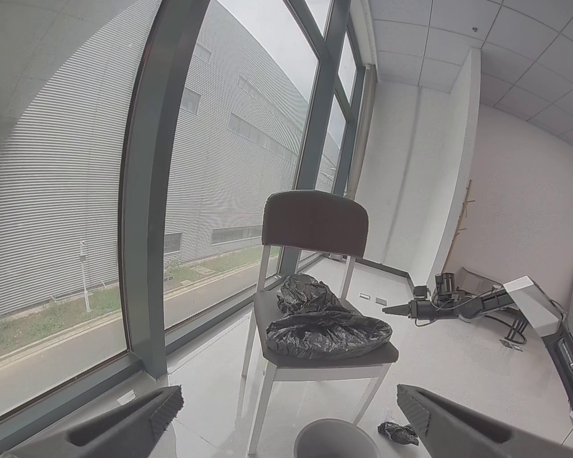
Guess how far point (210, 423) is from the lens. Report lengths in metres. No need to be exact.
approx. 0.58 metres
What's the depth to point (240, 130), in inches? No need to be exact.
approx. 47 inches
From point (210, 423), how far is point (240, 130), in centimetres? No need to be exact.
approx. 132 centimetres
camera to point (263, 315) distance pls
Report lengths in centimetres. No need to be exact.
approx. 60 centimetres
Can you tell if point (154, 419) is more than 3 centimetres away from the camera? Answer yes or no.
yes
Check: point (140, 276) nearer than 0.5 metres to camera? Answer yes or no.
no
